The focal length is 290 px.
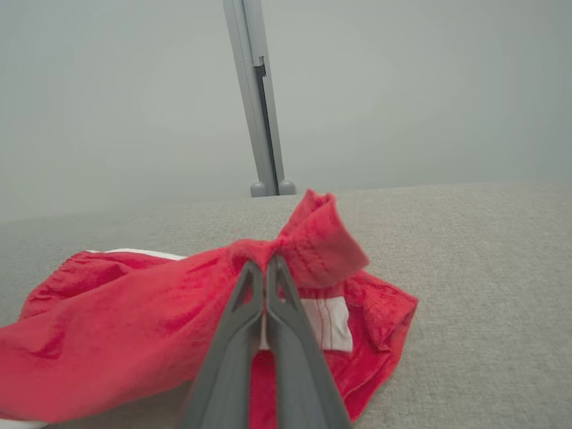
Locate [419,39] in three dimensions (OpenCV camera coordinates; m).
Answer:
(0.231, -0.306, 0.553)

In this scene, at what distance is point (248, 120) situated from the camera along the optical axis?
0.663 m

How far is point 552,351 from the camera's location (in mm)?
180

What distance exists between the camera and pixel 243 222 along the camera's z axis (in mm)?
342

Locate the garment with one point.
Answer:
[115,333]

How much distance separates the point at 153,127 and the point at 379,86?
50.2 centimetres

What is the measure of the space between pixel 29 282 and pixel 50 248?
0.072m

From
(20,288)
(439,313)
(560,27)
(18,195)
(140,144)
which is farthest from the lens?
(18,195)

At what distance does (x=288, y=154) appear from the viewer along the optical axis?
695 mm

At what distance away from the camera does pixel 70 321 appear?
0.166m

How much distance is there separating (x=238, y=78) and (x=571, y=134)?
26.10 inches

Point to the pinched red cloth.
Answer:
[262, 260]

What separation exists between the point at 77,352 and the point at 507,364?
0.255 m

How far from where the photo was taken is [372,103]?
618 millimetres

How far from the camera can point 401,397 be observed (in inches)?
6.40

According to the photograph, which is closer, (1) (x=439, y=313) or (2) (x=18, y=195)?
(1) (x=439, y=313)

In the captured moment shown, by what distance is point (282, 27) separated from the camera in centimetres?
56.3

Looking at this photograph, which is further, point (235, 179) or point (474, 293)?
point (235, 179)

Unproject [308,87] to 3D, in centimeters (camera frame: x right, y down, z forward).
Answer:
(4.2, -25.2, 61.4)
